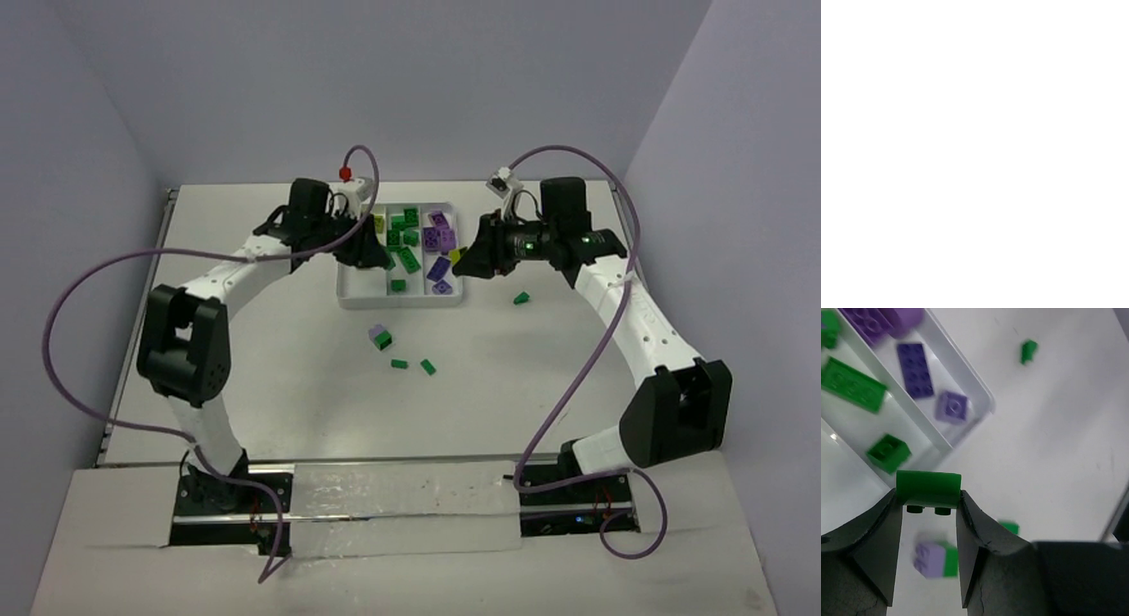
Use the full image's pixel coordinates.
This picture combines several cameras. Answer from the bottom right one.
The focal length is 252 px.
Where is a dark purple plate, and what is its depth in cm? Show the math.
Position in the image: (916, 369)
Edges: (908, 343), (922, 398)
Span in pixels = √((922 − 908)² + (398 − 343)²) = 57 px
Actual span ≈ 6.2 cm
Depth = focal length × actual span ÷ span in pixels = 252 × 6.2 ÷ 57 = 27.4 cm
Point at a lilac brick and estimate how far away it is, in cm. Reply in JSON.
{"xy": [952, 407], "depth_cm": 29.2}
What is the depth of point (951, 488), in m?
0.123
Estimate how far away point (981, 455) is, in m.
0.337
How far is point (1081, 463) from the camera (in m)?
0.432
